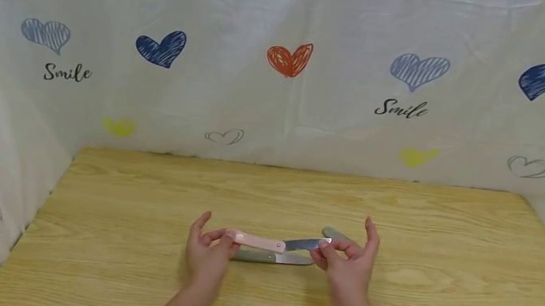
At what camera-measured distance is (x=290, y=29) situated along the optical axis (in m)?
0.540

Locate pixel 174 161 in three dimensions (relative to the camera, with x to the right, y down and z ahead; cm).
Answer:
(-22.7, 2.2, 84.7)

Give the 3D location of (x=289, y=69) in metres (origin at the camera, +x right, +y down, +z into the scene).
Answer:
(0.028, -0.152, 0.606)

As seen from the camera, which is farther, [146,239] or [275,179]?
[275,179]

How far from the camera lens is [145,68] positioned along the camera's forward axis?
25.16 inches

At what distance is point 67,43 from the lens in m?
0.598

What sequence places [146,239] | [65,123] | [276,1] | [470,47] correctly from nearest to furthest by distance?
[276,1] < [470,47] < [146,239] < [65,123]

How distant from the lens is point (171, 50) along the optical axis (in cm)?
59.2

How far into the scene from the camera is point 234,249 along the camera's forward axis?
598mm

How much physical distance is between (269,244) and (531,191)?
64.2 cm

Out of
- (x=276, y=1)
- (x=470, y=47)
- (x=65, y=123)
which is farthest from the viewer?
(x=65, y=123)

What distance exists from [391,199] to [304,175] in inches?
7.65

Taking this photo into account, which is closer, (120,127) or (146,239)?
(146,239)

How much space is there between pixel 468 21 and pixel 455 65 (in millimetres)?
80

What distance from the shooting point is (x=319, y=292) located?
66.6 centimetres

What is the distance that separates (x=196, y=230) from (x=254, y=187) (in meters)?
0.240

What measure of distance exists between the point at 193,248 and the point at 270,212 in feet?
0.748

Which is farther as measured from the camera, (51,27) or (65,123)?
(65,123)

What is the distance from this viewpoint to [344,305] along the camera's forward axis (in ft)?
1.689

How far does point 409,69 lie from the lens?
1.967ft

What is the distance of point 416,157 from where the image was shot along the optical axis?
0.808 meters

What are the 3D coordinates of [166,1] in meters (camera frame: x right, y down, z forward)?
(-0.158, -0.250, 0.527)

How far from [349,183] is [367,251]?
296mm
